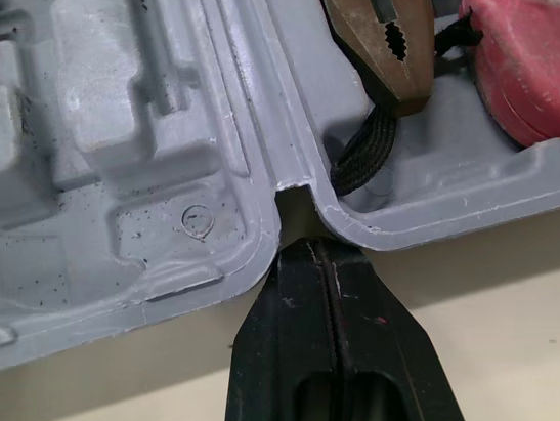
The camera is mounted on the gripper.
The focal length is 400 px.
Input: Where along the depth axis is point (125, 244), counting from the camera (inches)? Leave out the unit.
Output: 4.0
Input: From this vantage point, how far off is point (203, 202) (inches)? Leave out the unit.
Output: 4.1
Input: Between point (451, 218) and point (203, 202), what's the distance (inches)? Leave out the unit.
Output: 2.4
